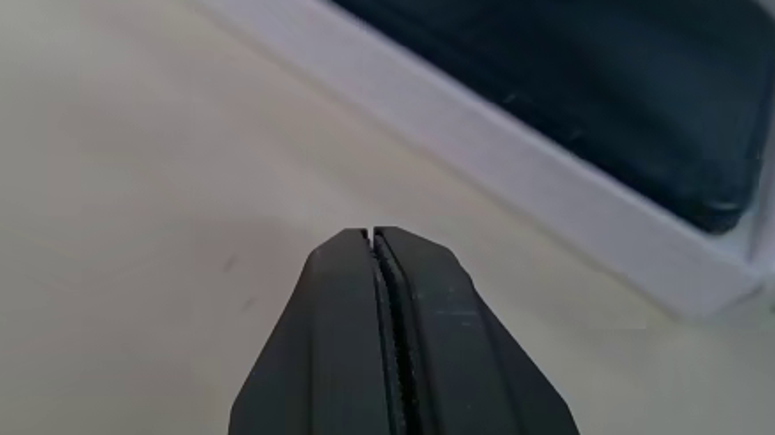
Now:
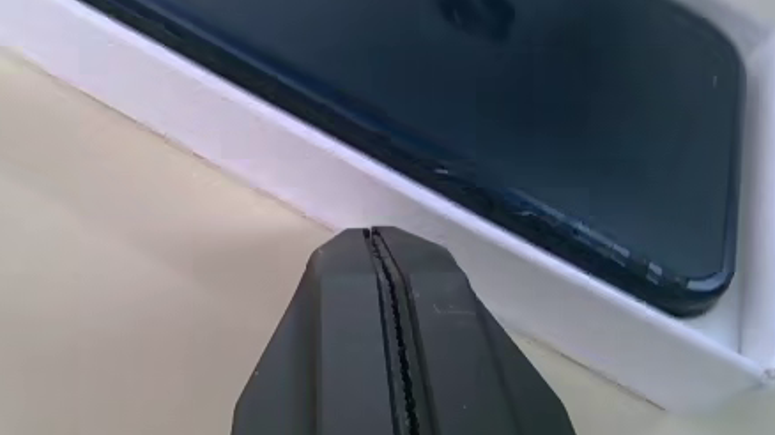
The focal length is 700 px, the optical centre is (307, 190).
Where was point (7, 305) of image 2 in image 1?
[183, 182]
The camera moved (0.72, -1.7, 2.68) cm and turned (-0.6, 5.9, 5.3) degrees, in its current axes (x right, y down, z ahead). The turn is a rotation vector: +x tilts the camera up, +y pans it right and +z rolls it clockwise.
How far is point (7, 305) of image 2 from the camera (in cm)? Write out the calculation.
In image 1: (183, 182)
Lens distortion: small
Without the rotation = (183, 182) rotated by (0.6, -5.9, -5.3) degrees = (107, 190)
Parallax in y = 190 - 305 = -115 px
Pixels from centre = 190 - 190 = 0 px
Depth = (focal length * move down - pixels from centre * move ahead) / parallax = (700 * (-1.7) - 0 * 2.68) / (-115) = (-1190 - 0) / (-115) = -1190 / (-115) = 10.3 cm
